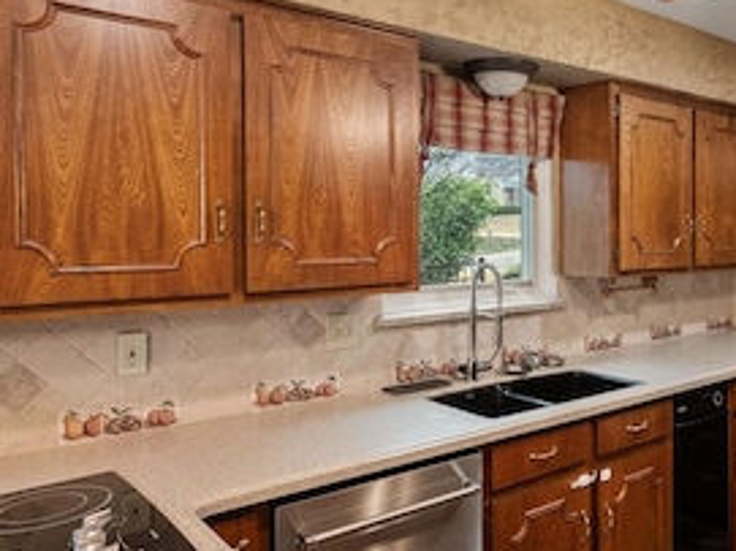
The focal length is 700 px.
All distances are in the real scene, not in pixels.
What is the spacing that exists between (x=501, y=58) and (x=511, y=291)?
1.03 meters

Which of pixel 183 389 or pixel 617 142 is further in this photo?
pixel 617 142

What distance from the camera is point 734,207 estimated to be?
3.23 meters

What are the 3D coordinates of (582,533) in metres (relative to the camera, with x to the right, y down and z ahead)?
(0.73, 0.86, 2.26)

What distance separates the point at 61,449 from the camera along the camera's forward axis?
6.99 feet

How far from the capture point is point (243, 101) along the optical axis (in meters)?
2.01

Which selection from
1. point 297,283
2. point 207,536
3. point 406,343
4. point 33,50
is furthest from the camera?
point 406,343

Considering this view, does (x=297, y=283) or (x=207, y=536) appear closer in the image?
(x=207, y=536)

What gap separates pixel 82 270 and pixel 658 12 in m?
2.44

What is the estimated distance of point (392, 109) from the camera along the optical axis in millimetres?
2223

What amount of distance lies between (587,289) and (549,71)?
1029 mm

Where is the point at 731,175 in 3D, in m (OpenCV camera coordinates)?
(1.87, -0.52, 3.23)

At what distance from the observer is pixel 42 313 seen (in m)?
1.85

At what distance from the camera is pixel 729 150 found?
3.22m

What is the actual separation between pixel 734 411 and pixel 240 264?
2.06m

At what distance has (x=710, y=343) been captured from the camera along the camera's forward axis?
3314mm

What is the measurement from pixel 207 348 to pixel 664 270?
193 cm

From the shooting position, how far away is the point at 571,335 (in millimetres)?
3094

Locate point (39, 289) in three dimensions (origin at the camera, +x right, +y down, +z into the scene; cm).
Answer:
(-70, 2, 183)

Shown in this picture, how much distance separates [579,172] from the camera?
9.69 ft

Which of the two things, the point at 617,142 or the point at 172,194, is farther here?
the point at 617,142

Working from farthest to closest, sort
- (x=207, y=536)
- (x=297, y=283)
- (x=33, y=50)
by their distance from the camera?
(x=297, y=283)
(x=33, y=50)
(x=207, y=536)

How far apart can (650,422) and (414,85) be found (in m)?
1.46
